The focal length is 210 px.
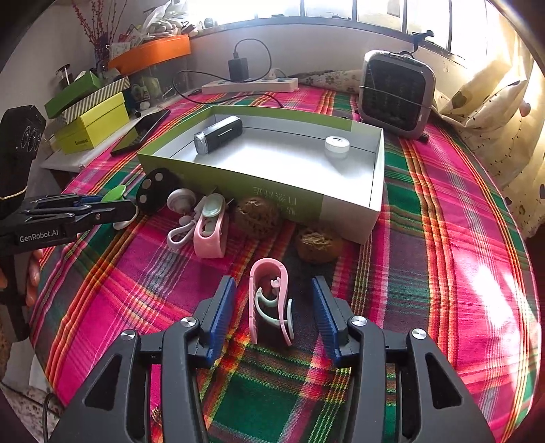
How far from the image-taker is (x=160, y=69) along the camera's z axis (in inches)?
16.52

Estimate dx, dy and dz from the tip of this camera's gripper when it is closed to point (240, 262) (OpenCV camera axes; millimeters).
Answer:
(-22, -13, 12)

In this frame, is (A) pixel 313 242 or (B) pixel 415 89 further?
(B) pixel 415 89

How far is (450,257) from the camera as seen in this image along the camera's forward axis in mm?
128

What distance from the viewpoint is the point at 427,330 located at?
9.7 centimetres

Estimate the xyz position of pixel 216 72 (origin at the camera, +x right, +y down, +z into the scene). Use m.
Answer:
(-0.179, -0.509, 0.526)

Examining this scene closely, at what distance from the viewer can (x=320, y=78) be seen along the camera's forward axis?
17.05 inches

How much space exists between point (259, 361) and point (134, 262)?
123 millimetres

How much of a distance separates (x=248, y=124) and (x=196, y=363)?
285mm

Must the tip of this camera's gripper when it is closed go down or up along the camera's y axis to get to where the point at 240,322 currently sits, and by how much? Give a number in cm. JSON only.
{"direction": "down", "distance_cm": 1.9}

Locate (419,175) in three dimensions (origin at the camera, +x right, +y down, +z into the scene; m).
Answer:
(0.176, -0.063, 0.199)

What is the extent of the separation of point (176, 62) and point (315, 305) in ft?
2.431

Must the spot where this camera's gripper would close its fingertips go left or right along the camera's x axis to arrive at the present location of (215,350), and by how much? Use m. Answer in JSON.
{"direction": "left", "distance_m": 0.023}

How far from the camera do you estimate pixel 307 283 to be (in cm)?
12.9

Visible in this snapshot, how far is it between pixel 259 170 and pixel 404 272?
0.523ft

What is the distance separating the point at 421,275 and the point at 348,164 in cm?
13.5

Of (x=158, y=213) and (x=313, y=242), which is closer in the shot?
(x=313, y=242)

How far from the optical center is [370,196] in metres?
0.172

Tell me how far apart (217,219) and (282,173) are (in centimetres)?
8.7

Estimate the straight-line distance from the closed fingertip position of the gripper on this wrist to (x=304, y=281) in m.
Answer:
0.020

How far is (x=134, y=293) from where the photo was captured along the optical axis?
12.6cm

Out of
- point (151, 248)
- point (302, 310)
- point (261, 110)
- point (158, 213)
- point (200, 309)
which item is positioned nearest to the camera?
point (200, 309)

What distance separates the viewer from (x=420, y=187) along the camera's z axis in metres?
0.183

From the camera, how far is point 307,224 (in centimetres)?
15.2

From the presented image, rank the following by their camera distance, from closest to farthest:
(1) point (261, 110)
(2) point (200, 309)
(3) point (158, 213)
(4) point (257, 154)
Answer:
1. (2) point (200, 309)
2. (3) point (158, 213)
3. (4) point (257, 154)
4. (1) point (261, 110)

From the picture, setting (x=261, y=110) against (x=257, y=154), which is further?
(x=261, y=110)

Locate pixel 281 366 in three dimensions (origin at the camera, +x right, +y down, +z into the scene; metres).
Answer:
(0.005, 0.074, 0.095)
